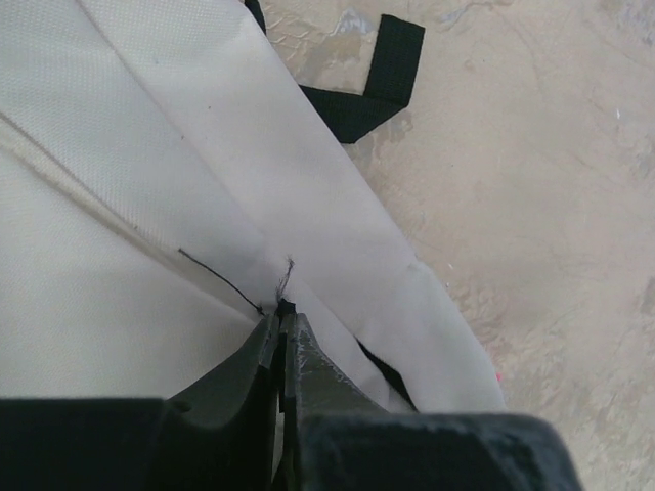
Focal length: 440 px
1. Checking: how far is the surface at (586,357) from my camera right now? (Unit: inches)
15.8 inches.
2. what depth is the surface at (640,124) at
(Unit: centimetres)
I'd say 38.3 centimetres.
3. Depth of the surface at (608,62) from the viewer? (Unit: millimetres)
Close to 346 millimetres.
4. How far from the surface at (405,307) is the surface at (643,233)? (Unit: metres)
approx 0.339 metres
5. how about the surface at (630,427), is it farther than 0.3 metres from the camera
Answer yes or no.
yes
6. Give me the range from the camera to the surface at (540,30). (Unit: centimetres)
The surface at (540,30) sits about 30.2 centimetres away.
